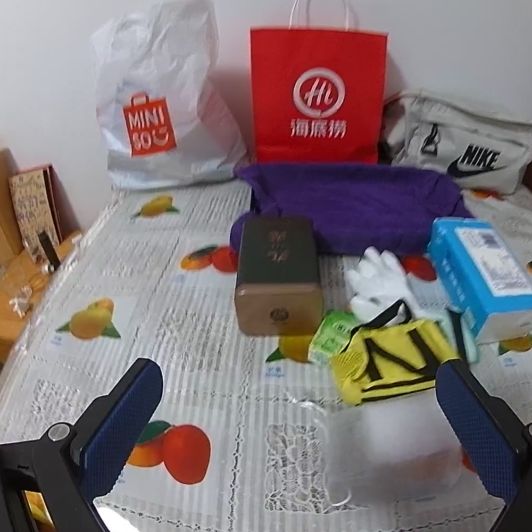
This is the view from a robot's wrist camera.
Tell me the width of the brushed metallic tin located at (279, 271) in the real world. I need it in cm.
Approximately 7.7 cm
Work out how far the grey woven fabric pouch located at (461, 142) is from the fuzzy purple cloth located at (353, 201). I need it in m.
Approximately 0.255 m
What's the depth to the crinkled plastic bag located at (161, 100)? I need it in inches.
Approximately 16.3 in
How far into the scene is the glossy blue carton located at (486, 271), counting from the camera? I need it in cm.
Approximately 31.7 cm
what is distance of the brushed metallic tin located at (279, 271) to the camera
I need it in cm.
Approximately 30.2 cm
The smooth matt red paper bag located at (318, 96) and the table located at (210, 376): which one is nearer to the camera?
The table
